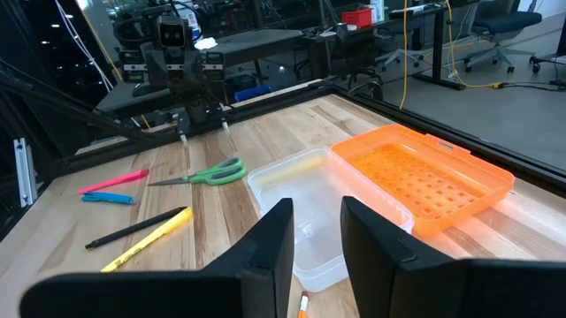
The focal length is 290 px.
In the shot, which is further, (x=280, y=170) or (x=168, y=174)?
(x=168, y=174)

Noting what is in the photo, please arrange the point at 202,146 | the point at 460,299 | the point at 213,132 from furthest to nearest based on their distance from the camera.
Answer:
1. the point at 213,132
2. the point at 202,146
3. the point at 460,299

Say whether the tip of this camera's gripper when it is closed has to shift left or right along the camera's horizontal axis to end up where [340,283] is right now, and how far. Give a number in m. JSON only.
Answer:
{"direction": "right", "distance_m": 0.041}

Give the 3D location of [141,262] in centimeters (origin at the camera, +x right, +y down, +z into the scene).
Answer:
(-18.4, 13.1, 35.8)

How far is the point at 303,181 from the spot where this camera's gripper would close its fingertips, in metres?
0.337

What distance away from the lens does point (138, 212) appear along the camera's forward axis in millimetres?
463

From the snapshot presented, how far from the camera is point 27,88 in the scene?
579mm

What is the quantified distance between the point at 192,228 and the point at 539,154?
2.256 metres

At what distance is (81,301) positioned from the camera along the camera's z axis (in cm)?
3.5

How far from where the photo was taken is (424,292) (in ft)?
0.164

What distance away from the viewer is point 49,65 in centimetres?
298.7

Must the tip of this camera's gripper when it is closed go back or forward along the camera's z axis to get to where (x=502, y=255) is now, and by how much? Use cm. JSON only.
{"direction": "forward", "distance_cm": 16.0}

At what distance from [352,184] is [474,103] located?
2.853 meters

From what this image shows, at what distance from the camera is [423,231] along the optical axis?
0.307 meters

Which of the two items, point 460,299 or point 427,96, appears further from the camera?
point 427,96

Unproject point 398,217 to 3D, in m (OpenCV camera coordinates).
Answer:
(0.119, 0.064, 0.306)

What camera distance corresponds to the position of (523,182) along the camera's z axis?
0.349 m

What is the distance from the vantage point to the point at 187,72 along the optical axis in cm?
50.5

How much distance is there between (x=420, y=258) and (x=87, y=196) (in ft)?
2.038

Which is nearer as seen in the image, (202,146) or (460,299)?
(460,299)

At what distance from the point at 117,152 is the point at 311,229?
570mm

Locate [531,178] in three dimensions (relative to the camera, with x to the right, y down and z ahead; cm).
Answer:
(30.2, 2.5, 35.1)

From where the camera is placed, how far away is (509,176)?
12.63 inches

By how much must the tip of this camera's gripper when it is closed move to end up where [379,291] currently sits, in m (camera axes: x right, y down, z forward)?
(0.011, 0.013, -0.041)

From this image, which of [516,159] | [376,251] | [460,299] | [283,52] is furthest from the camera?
[283,52]

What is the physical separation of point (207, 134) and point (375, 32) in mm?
2469

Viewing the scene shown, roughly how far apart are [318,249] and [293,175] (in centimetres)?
16.5
